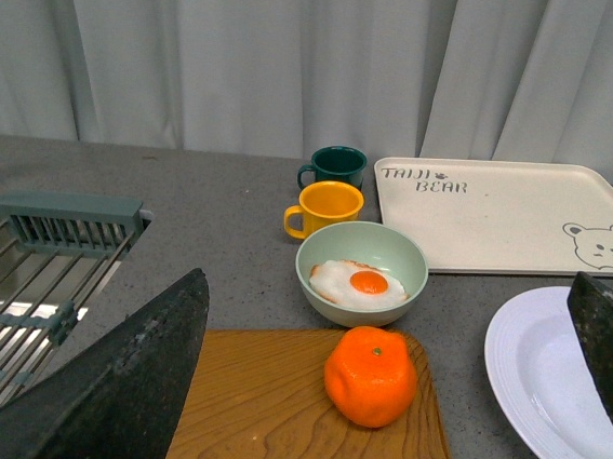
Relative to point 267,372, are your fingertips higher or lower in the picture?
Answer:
Higher.
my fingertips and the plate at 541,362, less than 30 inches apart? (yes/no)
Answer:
Yes.
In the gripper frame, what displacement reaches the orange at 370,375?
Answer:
Right by 0.3 inches, then down by 7.9 inches, then forward by 5.3 inches.
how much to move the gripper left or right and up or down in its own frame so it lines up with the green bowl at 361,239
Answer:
Right by 0.4 inches, then down by 8.4 inches.
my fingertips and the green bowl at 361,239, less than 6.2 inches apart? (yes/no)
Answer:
No.
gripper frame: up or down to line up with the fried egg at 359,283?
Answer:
Down.
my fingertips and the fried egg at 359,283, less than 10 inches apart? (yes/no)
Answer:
No.
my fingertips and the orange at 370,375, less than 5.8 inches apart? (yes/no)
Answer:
No.
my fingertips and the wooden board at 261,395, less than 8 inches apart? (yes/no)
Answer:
No.
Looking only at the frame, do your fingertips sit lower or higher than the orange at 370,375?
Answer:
Higher.
